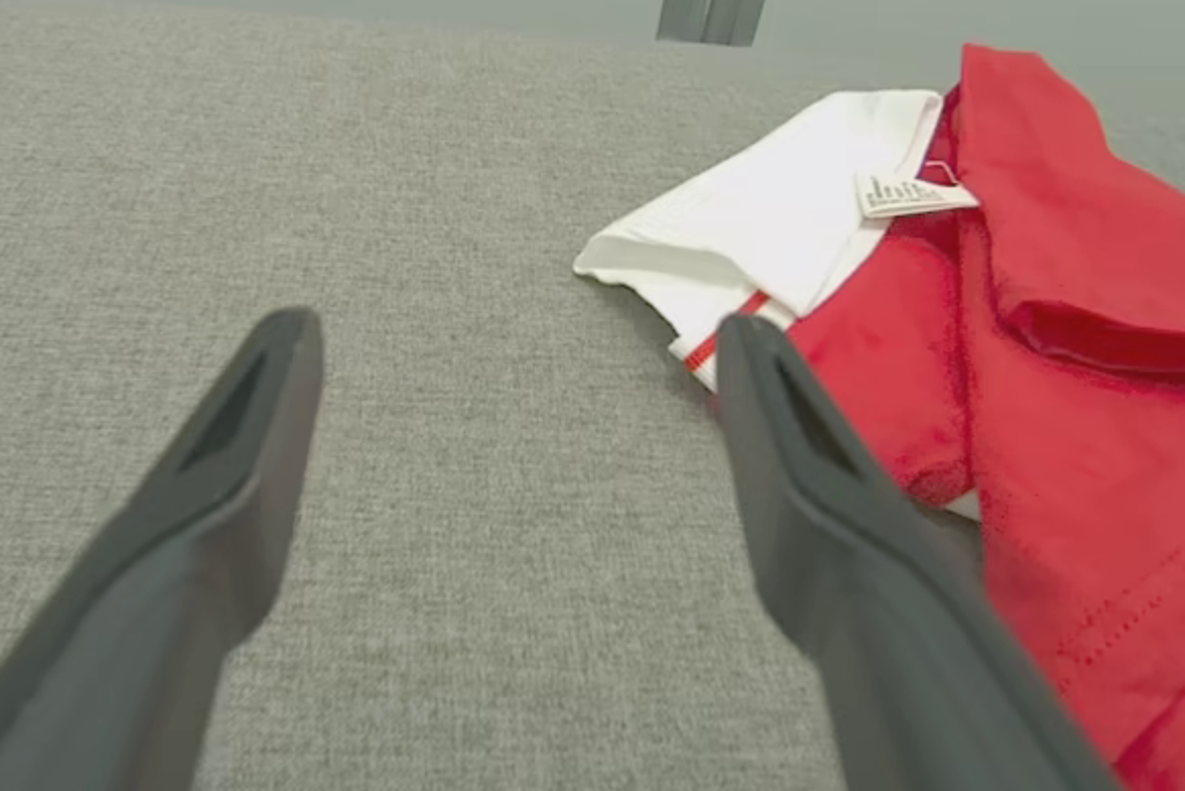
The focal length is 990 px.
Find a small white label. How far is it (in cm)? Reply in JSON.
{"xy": [889, 194], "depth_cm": 28.7}
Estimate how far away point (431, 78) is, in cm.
36.3
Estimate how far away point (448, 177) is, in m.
0.304
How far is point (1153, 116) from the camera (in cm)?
40.7
